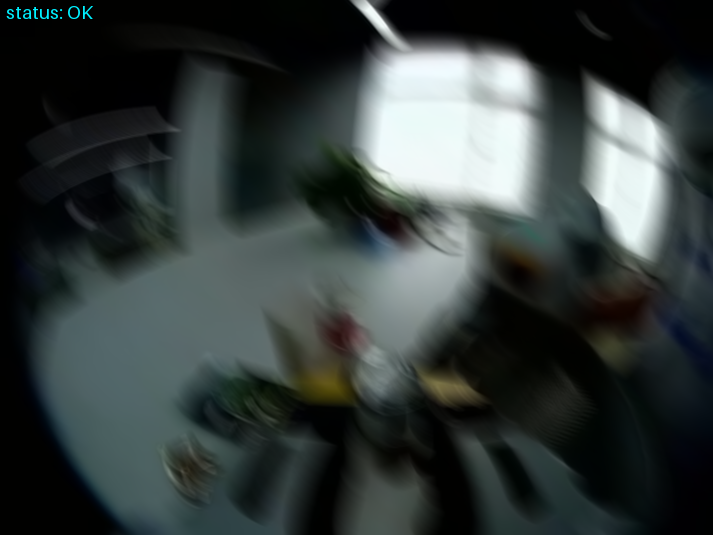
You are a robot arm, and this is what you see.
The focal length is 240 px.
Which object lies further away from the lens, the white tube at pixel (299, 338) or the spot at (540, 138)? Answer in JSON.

{"value": "spot at (540, 138)"}

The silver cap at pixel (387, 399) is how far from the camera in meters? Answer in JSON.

{"value_m": 0.09}

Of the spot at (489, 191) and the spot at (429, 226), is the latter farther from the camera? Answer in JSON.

{"value": false}

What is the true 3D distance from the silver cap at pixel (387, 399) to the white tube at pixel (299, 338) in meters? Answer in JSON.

{"value_m": 0.08}

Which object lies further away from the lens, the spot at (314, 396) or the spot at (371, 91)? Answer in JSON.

{"value": "spot at (371, 91)"}

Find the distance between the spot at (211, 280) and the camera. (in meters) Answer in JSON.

{"value_m": 0.53}

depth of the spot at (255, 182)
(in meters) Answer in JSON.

{"value_m": 2.67}

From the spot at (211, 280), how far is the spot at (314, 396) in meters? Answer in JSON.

{"value_m": 0.62}

